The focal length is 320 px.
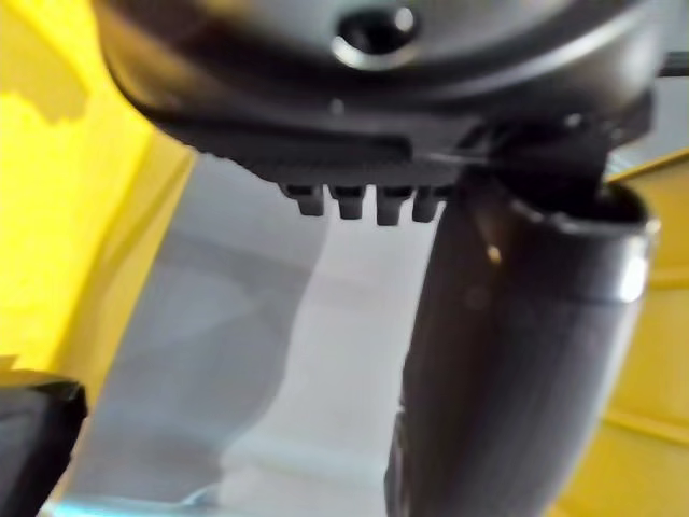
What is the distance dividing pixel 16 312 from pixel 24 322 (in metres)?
0.019

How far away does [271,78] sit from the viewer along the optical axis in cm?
4.3

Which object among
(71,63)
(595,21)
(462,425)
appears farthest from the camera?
(71,63)

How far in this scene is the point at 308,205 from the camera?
129 mm

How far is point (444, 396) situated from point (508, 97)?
2.01 inches

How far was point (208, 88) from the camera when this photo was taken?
0.044m

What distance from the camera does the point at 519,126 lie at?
0.047m

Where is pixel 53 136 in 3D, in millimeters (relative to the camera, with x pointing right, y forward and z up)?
(-213, 219, 98)

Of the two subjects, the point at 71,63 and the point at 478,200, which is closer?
the point at 478,200

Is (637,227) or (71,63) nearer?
(637,227)

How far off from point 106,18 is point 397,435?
94 mm

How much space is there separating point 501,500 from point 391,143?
0.066m

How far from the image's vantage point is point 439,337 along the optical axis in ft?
0.204

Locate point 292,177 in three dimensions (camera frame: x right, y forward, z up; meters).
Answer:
(-0.014, 0.068, 0.021)

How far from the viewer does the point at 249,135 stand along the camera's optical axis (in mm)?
50

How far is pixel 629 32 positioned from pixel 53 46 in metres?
0.293

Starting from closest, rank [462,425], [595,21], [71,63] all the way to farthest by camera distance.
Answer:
[595,21] < [462,425] < [71,63]

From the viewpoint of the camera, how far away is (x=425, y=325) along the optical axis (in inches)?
2.63

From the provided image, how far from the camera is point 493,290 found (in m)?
0.050

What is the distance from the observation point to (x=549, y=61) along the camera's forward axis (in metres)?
0.040

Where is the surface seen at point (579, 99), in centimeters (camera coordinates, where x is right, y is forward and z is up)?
(3.0, 4.4, 2.4)

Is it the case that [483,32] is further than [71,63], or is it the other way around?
[71,63]
